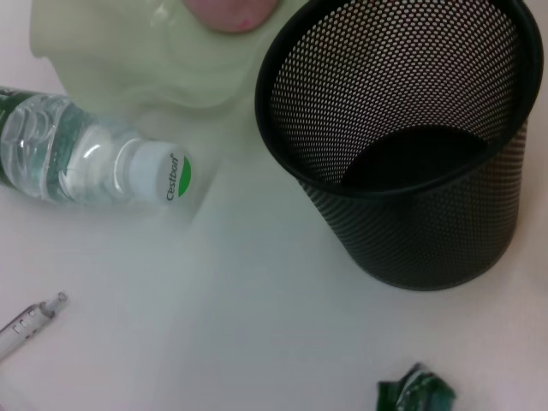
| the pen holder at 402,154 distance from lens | 9.8 in |
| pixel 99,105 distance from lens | 11.3 in |
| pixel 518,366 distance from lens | 8.0 in |
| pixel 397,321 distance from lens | 8.9 in |
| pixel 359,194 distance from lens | 5.8 in |
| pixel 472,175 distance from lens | 5.6 in |
